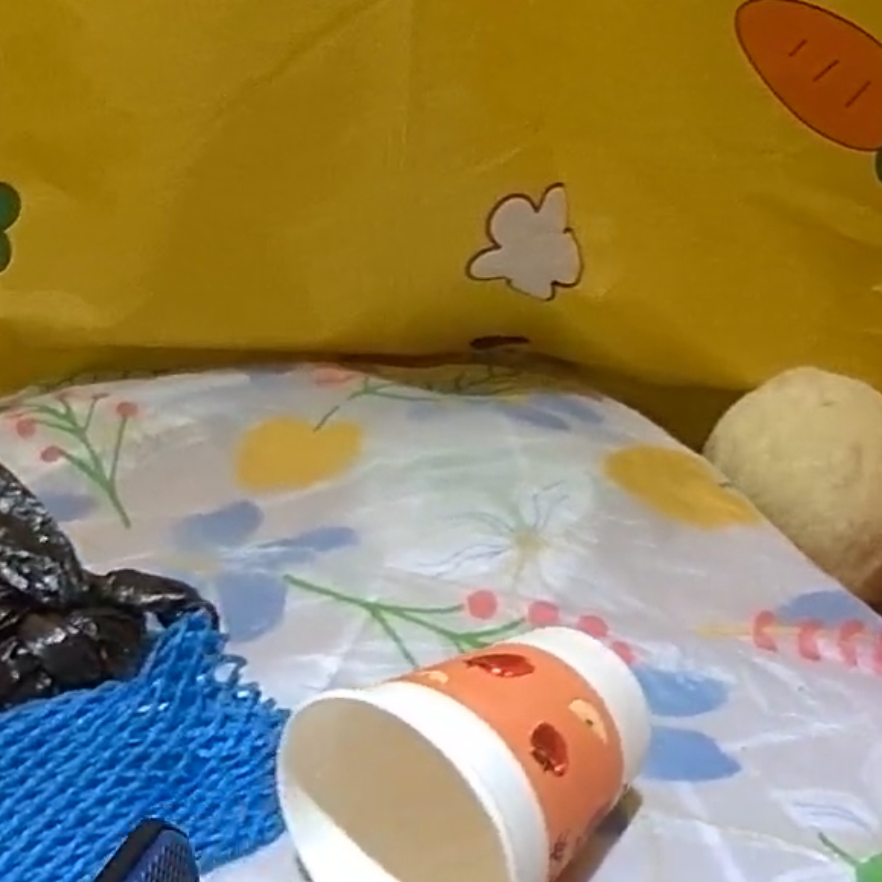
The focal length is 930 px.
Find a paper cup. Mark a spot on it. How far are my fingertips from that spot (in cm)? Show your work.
Where the fingertips would meet: pixel (565, 814), depth ≈ 13.1 cm
Paper cup: pixel (439, 794), depth ≈ 19.9 cm
Forward = object depth − fingertip depth = 19.9 − 13.1 = 6.8 cm
Right of the fingertips ≈ -2.8 cm
Down from the fingertips ≈ 1.4 cm
Total distance = √(forward² + right² + down²) = √(6.8² + (-2.8)² + 1.4²) = 7.5 cm
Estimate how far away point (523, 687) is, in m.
0.218
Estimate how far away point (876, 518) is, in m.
0.486
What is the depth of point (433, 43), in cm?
35.9
